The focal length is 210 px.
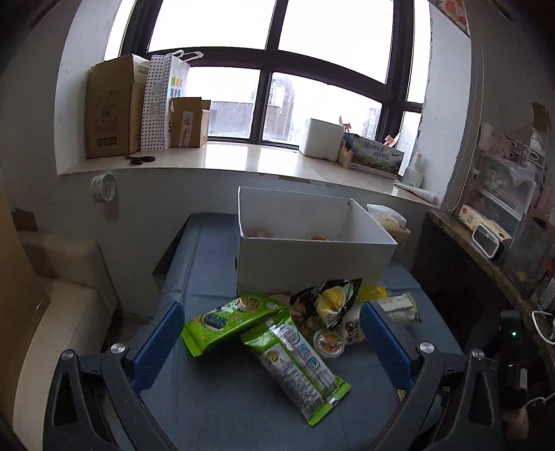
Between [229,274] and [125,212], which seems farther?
[125,212]

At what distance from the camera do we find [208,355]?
0.252 meters

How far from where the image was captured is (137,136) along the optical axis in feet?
2.028

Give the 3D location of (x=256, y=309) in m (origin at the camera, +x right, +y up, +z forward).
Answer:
(-0.025, -0.097, 0.288)

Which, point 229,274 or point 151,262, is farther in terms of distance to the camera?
point 151,262

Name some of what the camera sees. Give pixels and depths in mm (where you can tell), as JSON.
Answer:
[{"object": "blue cushion", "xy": [222, 409], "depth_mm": 190}, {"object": "white box", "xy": [312, 257], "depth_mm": 328}, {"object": "window sill", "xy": [243, 158]}, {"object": "small jelly cup", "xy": [329, 342], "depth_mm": 266}, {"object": "dark pouch", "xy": [330, 298], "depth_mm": 300}]

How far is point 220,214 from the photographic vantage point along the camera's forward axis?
58.8 cm

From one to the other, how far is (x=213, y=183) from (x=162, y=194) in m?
0.152

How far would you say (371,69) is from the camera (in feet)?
2.668

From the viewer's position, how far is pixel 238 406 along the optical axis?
199 millimetres

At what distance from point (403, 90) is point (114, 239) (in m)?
1.557

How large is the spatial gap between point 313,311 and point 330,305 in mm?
28

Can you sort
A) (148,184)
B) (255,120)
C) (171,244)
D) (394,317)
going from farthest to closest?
1. (255,120)
2. (171,244)
3. (148,184)
4. (394,317)

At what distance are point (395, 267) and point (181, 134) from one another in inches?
34.68

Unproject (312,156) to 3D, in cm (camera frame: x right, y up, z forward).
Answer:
(17.7, 38.2, 90.1)

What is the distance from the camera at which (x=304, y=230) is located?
53.7 centimetres

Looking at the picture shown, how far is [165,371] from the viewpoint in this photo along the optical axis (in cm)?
21.5

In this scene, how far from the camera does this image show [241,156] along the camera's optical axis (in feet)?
2.312
